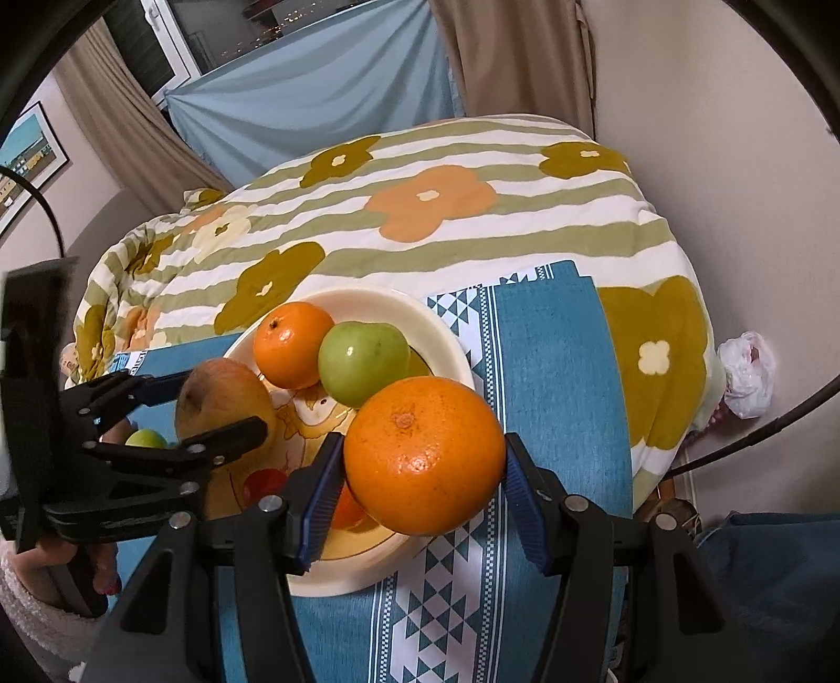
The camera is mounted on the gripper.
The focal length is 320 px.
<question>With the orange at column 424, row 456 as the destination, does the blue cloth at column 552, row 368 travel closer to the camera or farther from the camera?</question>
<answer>closer</answer>
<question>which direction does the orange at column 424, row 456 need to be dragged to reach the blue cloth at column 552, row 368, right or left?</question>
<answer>right</answer>
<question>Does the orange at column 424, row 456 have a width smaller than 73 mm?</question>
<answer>yes</answer>
